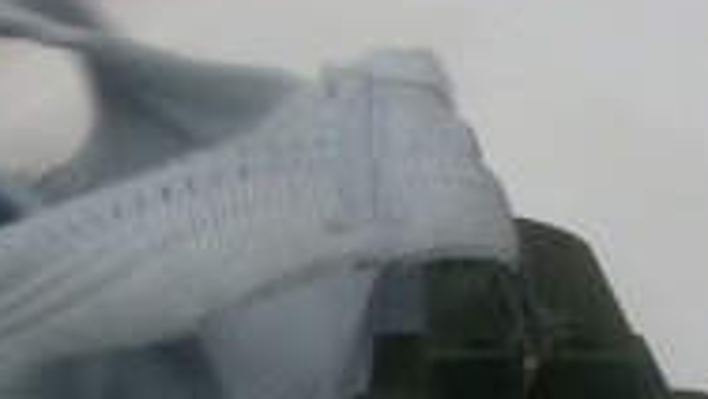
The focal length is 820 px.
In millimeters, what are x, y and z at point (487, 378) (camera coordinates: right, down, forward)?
(13, 17, 77)

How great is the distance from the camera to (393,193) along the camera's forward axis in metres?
0.11

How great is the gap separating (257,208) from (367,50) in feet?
0.69

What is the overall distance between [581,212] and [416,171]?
0.16m

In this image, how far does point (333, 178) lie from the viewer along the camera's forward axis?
11.9 cm

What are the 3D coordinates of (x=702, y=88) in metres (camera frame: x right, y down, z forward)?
(0.129, -0.041, 0.296)

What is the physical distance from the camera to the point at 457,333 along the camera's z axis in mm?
81

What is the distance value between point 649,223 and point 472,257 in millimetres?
175

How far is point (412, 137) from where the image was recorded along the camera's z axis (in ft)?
0.40

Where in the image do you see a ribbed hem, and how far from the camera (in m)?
[374,182], 0.116 m

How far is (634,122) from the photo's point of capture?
0.939ft

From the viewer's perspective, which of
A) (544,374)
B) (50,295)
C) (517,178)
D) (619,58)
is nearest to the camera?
(544,374)

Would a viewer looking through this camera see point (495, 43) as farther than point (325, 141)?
Yes

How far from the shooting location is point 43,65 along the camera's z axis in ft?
1.06

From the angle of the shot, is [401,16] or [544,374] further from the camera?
[401,16]

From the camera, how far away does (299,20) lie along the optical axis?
0.34m

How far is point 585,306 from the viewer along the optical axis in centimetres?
8.4

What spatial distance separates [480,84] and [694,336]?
12.4 centimetres
